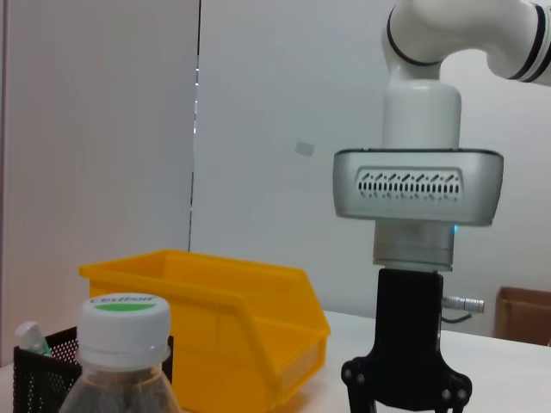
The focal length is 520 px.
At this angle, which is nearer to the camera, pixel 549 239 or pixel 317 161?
pixel 317 161

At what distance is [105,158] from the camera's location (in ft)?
2.267

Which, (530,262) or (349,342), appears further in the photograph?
(530,262)

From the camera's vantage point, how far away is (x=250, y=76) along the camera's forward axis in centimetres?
88.5

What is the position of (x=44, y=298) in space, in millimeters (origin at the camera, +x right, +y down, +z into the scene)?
(-260, 104, 611)

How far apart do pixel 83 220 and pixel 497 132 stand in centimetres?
241.6

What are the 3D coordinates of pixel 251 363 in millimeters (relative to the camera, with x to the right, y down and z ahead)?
(-15, 130, 443)

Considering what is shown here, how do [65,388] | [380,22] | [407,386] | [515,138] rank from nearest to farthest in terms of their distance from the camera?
[65,388] → [407,386] → [380,22] → [515,138]

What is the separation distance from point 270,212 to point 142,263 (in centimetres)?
34.1

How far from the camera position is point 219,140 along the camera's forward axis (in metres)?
0.909

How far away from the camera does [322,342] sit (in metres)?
0.537

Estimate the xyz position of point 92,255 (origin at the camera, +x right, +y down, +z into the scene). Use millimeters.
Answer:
(-229, 61, 683)

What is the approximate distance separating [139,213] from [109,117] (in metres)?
0.154

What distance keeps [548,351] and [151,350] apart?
2.262 feet

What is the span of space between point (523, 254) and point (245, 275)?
2441mm

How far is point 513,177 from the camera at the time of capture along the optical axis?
2629 millimetres

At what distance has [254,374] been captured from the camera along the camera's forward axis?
44.4 centimetres

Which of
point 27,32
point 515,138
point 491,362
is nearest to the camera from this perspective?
point 27,32

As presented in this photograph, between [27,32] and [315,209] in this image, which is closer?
[27,32]

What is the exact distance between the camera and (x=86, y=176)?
0.659 m

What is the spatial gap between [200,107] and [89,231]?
1.092 feet

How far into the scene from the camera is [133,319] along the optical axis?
0.592 feet

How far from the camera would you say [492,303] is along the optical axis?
2708 mm
